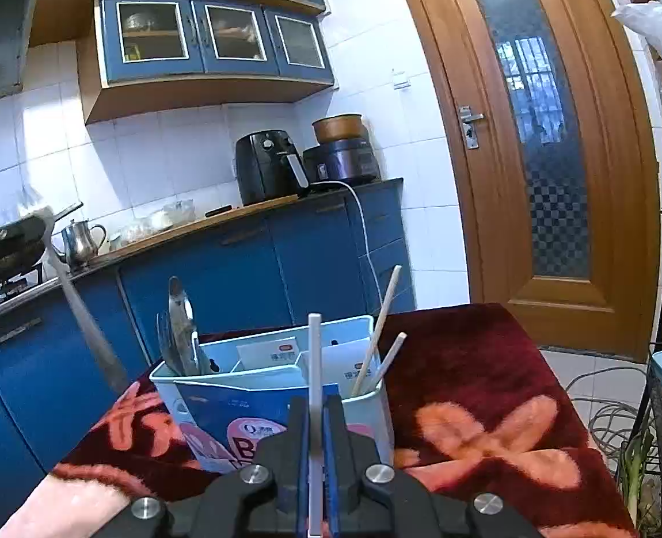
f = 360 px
[request] Compute the depth of point (x=60, y=402) in camera coordinates. In millimeters, please. Leave out the unit.
[reply] 563
[request] depth of point (x=562, y=210)
In millimeters, please. Leave out the unit.
[reply] 1141
[request] For this image, determine the depth of point (x=139, y=259). In millimeters, please. Leave out the unit.
[reply] 731
[request] What is the Euclidean distance between point (x=278, y=271) and point (x=383, y=515), in millimeters? Leave out the unit.
[reply] 1007
[request] Relative to the camera, is point (x=383, y=515) farther off than point (x=327, y=177)?
[reply] No.
[request] Where along the depth axis is point (x=436, y=403), counting from the camera, in millimeters? Leave out the unit.
[reply] 315
[request] Depth reading at point (x=278, y=271), in millimeters? Leave out the unit.
[reply] 1054
[request] How far is point (x=139, y=259) away from point (x=436, y=403), in millimeters? Leave out the unit.
[reply] 705
